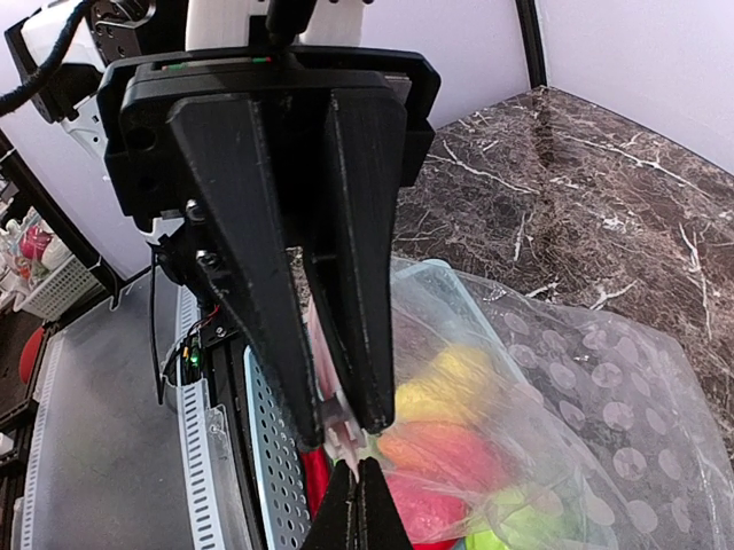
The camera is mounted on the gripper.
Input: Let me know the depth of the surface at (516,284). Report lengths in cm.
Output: I'd say 40.9 centimeters.
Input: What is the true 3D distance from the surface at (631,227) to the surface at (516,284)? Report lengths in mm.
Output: Estimated: 175 millimeters.
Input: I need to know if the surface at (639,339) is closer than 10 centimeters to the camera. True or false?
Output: false
